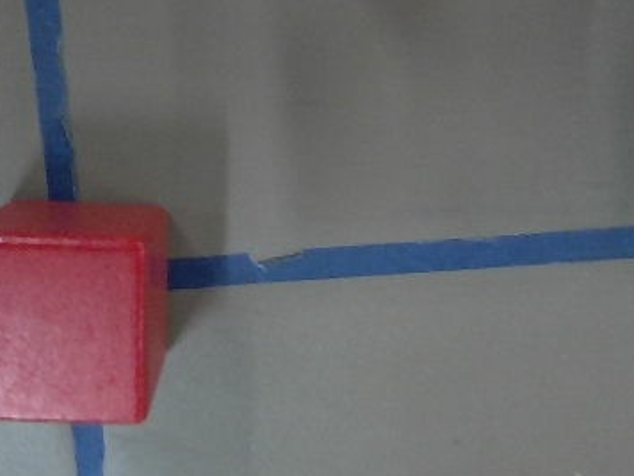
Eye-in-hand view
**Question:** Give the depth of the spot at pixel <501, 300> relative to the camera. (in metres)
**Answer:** The camera is 0.260 metres from the spot at pixel <501, 300>.

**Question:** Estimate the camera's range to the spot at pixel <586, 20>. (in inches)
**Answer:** Maybe 9.6 inches.

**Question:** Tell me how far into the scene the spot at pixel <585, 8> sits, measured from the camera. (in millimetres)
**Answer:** Looks like 242 millimetres.

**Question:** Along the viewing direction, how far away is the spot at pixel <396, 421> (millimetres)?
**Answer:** Approximately 266 millimetres.

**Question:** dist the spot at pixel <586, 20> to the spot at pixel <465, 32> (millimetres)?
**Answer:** I get 35 millimetres.

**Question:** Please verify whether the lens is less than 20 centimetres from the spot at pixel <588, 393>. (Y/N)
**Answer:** N

